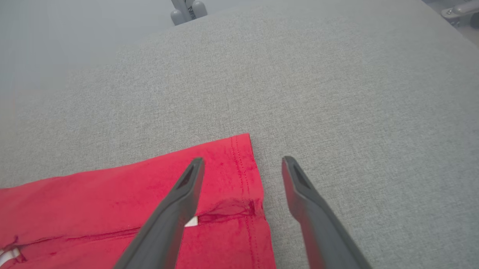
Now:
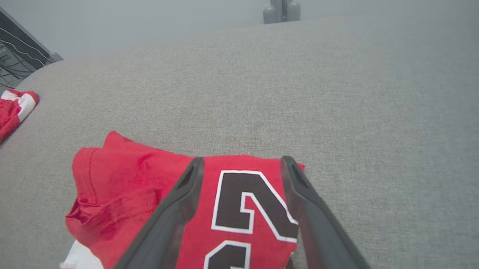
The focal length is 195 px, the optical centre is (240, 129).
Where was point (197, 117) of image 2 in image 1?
[94, 133]
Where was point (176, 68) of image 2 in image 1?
[74, 92]
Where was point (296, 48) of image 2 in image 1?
[178, 49]
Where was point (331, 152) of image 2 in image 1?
[202, 132]
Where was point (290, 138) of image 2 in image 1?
[171, 130]
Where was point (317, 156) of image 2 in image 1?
[191, 139]
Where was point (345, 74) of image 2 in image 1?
[214, 64]
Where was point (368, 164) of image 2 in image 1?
[228, 133]
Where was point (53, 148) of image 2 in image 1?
out of view
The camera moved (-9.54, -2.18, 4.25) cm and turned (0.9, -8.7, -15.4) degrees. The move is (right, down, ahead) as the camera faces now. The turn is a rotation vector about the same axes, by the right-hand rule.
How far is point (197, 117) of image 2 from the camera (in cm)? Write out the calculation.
Same point in image 1: (94, 133)
Lens distortion: small
Without the rotation = (94, 133) rotated by (-0.9, 8.7, 15.4) degrees = (139, 104)
Parallax in x = 139 - 197 = -58 px
Pixels from centre = 139 - 240 = -101 px
Depth = (focal length · move right - pixels from centre · move ahead) / parallax = (195 · (-9.54) - (-101) · 4.25) / (-58) = (-1860.3 - (-429.25)) / (-58) = -1431.05 / (-58) = 24.7 cm
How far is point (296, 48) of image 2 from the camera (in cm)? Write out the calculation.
Same point in image 1: (178, 49)
Lens distortion: small
Without the rotation = (178, 49) rotated by (-0.9, 8.7, 15.4) degrees = (231, 45)
Parallax in x = 231 - 296 = -65 px
Pixels from centre = 231 - 240 = -9 px
Depth = (focal length · move right - pixels from centre · move ahead) / parallax = (195 · (-9.54) - (-9) · 4.25) / (-65) = (-1860.3 - (-38.25)) / (-65) = -1822.05 / (-65) = 28.0 cm
